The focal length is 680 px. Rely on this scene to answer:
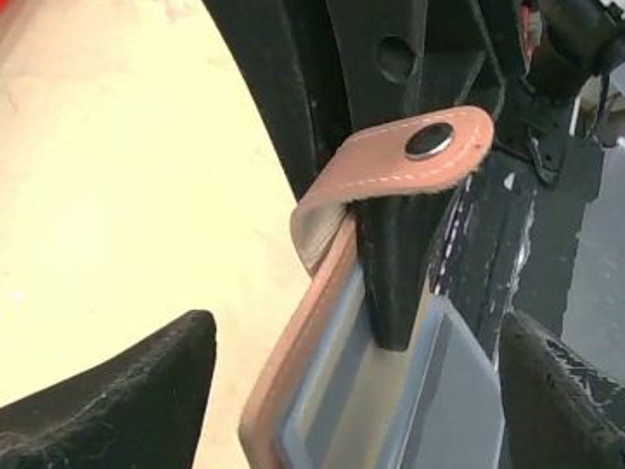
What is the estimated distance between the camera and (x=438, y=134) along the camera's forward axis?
0.395ft

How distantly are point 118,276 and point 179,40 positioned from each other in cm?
21.1

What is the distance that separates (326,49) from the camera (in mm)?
144

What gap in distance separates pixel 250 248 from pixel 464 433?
314 millimetres

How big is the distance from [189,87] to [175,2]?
87 millimetres

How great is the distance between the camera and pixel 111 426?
9.8 cm

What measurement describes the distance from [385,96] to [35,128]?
0.439 m

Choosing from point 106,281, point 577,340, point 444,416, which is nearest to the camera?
point 444,416

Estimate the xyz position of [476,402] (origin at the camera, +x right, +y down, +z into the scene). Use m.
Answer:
(0.058, 0.059, 0.232)

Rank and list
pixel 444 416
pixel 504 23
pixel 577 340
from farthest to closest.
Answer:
pixel 577 340 > pixel 444 416 > pixel 504 23

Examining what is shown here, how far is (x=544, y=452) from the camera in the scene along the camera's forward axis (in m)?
0.111

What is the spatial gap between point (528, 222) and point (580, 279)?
0.217 feet

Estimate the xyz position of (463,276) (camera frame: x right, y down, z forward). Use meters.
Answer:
(0.123, 0.034, 0.540)

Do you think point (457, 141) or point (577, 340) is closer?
point (457, 141)

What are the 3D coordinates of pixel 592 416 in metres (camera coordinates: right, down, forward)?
(0.039, 0.026, 0.091)

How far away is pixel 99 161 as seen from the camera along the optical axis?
51.7 centimetres

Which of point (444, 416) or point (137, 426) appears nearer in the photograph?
point (137, 426)

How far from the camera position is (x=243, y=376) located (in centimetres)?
47.6

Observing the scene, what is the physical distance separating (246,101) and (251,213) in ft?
0.337

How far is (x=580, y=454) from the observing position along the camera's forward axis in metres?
0.091

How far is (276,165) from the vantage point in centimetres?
54.6

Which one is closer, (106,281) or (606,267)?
(106,281)

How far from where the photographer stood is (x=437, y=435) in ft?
0.669
